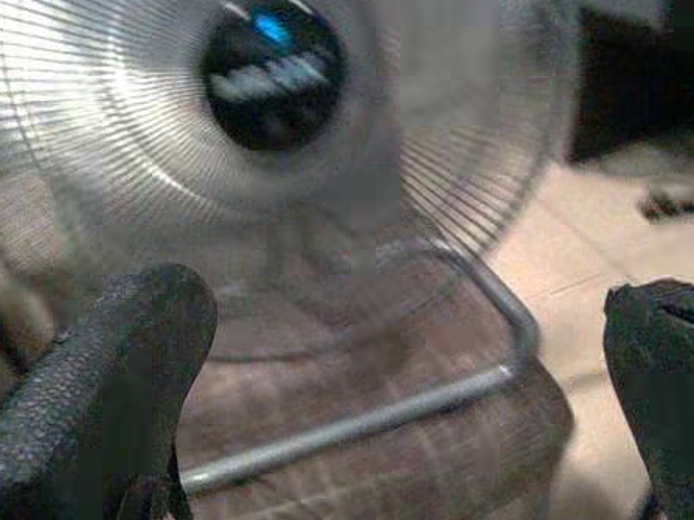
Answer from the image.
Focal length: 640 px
How much farther than the point at <59, 148> is the checked cushion located at <367, 468> from the camera?
Answer:
Roughly 19.4 cm farther from the camera.
Distance of the point at <612, 337> from the lens?
Answer:
Somewhere near 9.6 cm.
How far is the point at <401, 477> located from the checked cushion located at <367, 468>?
Answer:
It comes to 2.9 cm.
what is distance between the point at <168, 143> and the point at <612, 337>
Answer:
The distance is about 30.2 cm.
How far is the point at <401, 477> from where the picture was taken?
Answer:
Looks like 52.9 cm.
What's the distance from my viewpoint to the point at <168, 143>?
Answer:
It's 35.3 cm away.
How far is the point at <224, 385> from where the picture was taken?
Answer:
57.3 cm.
